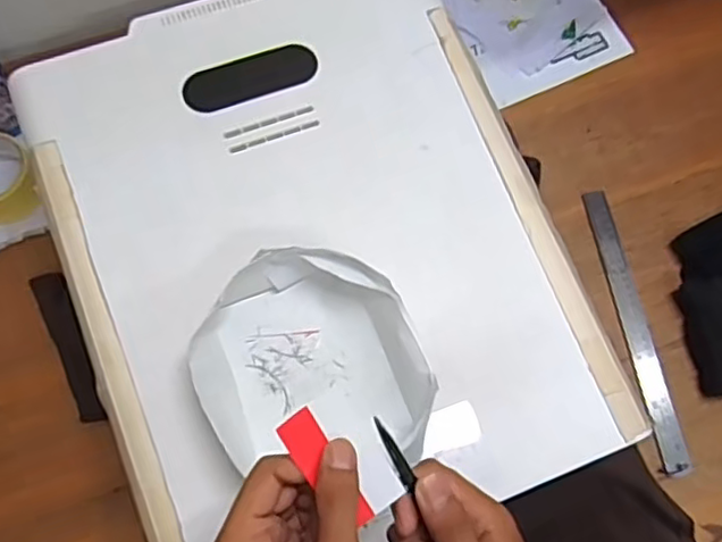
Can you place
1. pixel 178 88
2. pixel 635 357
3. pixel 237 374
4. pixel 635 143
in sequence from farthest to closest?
1. pixel 635 143
2. pixel 635 357
3. pixel 178 88
4. pixel 237 374

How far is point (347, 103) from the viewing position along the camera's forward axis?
2.099 feet

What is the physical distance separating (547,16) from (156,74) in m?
0.491

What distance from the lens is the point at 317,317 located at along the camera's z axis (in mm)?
575

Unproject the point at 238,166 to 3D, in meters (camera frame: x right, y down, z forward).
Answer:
(-0.105, -0.090, 0.624)

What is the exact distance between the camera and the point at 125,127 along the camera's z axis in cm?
62.8

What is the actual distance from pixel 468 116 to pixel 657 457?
1.307ft

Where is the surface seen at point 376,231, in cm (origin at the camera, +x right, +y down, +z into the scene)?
(1.4, -3.3, 60.0)

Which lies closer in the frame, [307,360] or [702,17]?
[307,360]

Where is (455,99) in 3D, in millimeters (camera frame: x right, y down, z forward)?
(87, -155, 644)

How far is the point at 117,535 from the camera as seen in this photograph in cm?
66.8

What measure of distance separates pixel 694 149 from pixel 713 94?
75 mm

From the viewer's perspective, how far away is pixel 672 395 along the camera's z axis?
0.729m

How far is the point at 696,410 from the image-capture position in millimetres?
715

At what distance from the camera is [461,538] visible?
13.97 inches

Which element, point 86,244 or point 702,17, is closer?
point 86,244

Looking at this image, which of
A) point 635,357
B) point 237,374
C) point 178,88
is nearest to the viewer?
point 237,374

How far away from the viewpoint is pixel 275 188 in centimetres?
61.8

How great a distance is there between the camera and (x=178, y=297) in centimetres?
58.6

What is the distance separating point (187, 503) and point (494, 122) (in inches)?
16.42

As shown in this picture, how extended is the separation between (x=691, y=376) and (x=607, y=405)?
0.764 feet

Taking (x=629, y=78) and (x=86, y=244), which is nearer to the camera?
(x=86, y=244)

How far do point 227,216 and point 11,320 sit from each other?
1.012ft
